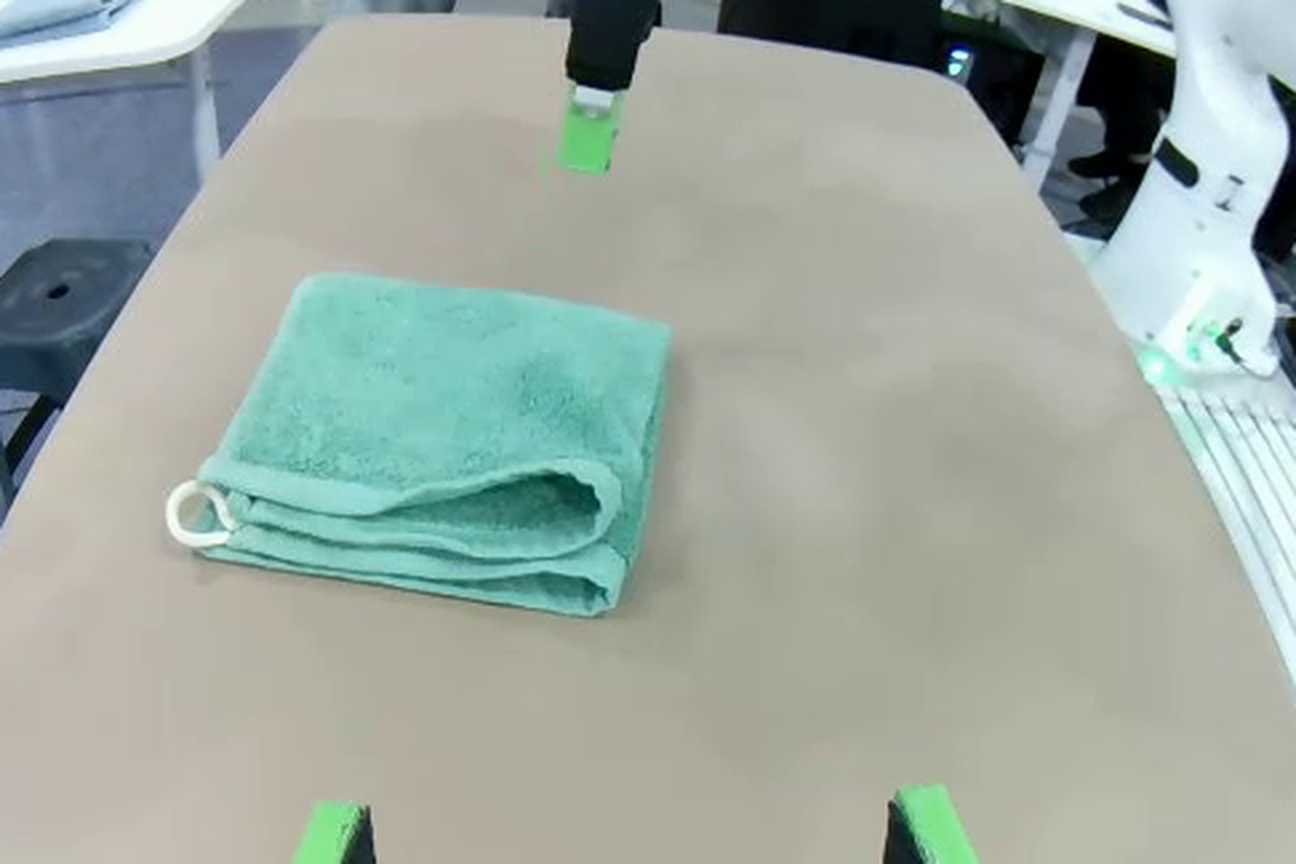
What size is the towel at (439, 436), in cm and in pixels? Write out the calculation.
Actual span ≈ 18.2 cm
Endpoints: (241, 406), (652, 470)
Span in the image = √((652 - 241)² + (470 - 406)²) = 416 px
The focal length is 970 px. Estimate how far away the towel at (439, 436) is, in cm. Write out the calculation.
Depth = focal length · actual span / span in the image = 970 · 18.2 / 416 = 42.4 cm
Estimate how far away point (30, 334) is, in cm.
112.0
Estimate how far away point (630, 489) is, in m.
0.396
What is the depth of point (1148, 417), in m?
0.508
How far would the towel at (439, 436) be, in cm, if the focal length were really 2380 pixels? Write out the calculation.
Depth = focal length · actual span / span in the image = 2380 · 18.2 / 416 = 104.1 cm
